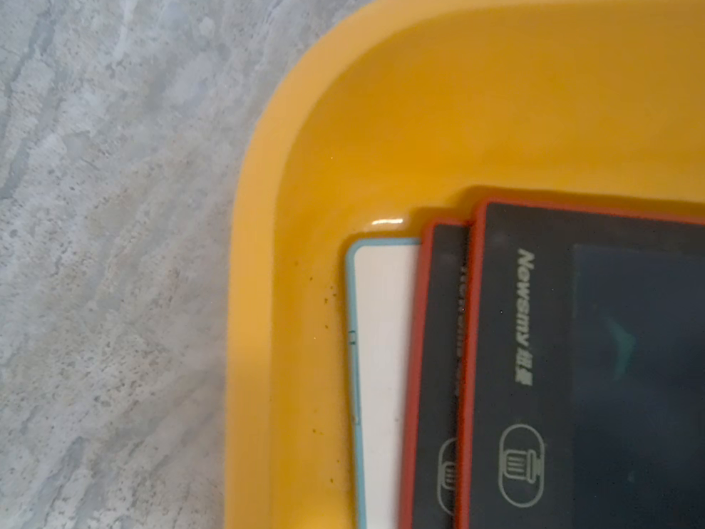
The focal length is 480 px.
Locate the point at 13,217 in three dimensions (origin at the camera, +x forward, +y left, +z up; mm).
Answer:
(141, 112, 15)

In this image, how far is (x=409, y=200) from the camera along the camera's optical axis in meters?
0.17

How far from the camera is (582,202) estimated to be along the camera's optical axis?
17.6cm

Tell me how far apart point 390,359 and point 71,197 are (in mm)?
115

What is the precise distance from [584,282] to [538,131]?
0.141 ft

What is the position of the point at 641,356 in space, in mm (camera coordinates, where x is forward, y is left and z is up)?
(156, -80, -26)

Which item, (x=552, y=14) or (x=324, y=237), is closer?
(x=552, y=14)

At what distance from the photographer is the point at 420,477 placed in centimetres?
13.9

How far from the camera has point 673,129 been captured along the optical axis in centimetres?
15.9

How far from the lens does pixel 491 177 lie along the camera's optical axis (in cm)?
16.8

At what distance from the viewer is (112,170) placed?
0.495ft

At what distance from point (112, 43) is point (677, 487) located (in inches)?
8.43

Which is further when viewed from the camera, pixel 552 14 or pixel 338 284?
pixel 338 284

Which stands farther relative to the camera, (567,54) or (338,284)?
(338,284)

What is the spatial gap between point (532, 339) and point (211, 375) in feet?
0.31

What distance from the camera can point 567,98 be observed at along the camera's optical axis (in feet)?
0.46

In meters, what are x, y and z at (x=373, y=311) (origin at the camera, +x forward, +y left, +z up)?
(0.154, -0.005, -0.014)

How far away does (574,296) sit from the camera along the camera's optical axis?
6.14 inches

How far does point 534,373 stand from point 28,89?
0.599ft

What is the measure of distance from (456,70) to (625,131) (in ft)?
0.20

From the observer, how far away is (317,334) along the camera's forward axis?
0.15m
